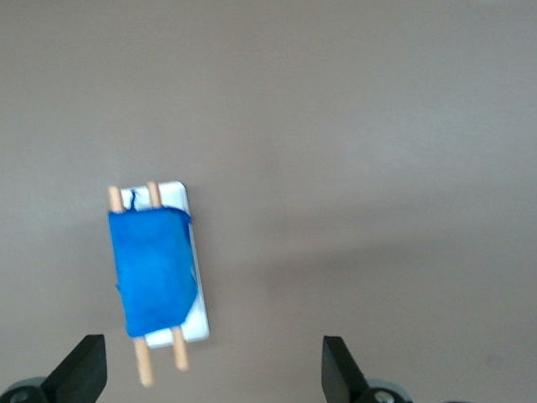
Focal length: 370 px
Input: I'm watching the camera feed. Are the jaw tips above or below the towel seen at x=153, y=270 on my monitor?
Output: In the image, the jaw tips are below the towel seen at x=153, y=270.
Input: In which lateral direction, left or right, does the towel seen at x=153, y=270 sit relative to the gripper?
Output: Looks like left.
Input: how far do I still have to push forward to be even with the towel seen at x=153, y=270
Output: 27.7 cm ahead.
